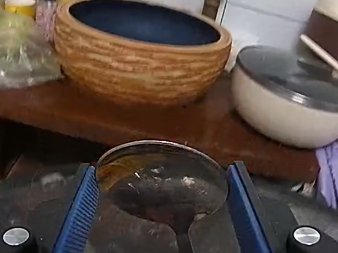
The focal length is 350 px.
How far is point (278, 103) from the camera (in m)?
0.599
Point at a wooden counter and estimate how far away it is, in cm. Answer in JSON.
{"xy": [74, 107], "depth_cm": 63.7}
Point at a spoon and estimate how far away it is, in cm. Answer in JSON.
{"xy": [165, 187], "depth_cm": 11.4}
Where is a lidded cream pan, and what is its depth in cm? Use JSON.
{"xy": [296, 102], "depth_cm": 58.6}
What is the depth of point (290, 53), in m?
0.784
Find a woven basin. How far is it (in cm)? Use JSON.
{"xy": [142, 53], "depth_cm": 58.5}
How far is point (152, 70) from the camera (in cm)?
60.0
